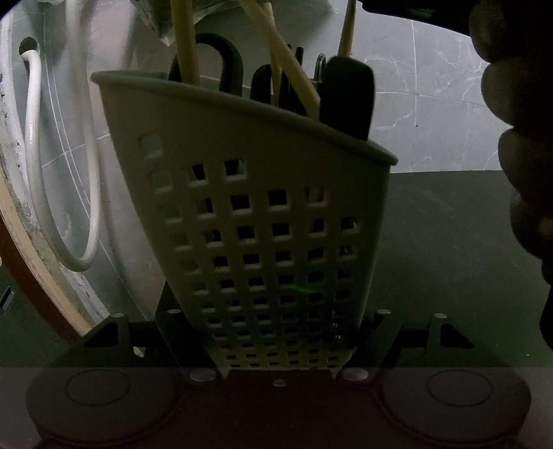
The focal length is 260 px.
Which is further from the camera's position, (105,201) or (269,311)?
(105,201)

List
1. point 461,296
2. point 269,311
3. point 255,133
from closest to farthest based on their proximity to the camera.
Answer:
point 255,133
point 269,311
point 461,296

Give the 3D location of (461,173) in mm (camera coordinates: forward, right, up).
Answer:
(398, 338, 132)

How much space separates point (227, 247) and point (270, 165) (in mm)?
27

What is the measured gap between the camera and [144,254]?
1.450 ft

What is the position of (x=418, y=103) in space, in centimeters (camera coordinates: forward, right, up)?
(34.7, 22.6, 23.3)

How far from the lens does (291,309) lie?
87 millimetres

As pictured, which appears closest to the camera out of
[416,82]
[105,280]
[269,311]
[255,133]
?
[255,133]

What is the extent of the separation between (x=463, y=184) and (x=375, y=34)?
285 mm

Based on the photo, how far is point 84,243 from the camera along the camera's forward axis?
37.1 centimetres

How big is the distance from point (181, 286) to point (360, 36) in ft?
1.31

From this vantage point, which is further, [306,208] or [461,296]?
[461,296]

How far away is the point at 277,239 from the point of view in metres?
0.07

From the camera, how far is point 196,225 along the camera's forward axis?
0.225 feet

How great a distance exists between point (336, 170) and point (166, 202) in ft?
0.15

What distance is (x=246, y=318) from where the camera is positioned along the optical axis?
0.291 feet

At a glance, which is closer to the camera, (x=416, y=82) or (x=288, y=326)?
(x=288, y=326)

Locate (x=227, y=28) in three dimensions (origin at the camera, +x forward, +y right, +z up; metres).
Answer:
(0.250, -0.072, 0.281)

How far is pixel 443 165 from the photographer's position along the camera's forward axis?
0.41 m

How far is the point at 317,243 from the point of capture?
0.07 m

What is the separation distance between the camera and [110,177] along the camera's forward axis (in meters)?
0.35

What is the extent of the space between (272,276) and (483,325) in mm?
196

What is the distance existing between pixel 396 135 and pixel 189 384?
17.37 inches
